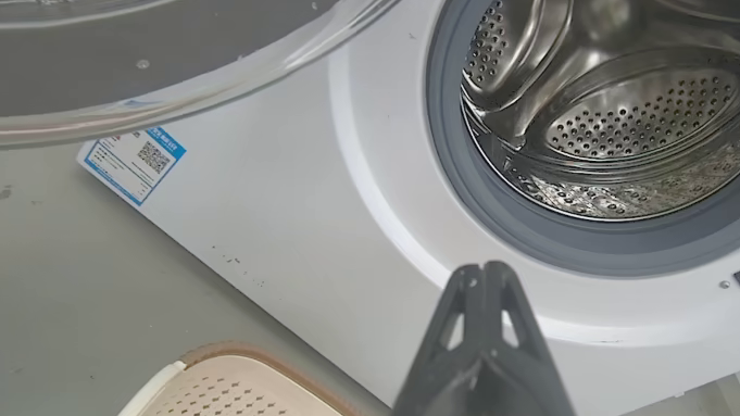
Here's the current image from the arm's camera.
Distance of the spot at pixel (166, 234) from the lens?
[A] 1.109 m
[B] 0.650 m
B
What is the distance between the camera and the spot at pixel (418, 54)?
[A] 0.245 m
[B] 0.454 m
B
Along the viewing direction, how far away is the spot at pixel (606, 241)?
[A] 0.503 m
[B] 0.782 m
A
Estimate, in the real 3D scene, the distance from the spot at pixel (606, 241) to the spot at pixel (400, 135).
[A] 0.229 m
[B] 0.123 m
A
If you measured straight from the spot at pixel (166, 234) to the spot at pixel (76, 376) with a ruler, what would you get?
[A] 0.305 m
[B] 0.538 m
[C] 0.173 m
C
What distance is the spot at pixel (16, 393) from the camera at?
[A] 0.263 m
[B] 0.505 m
B
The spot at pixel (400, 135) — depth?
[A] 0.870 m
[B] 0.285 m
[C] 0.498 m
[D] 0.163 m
C
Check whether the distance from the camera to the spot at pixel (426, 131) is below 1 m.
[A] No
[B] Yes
B
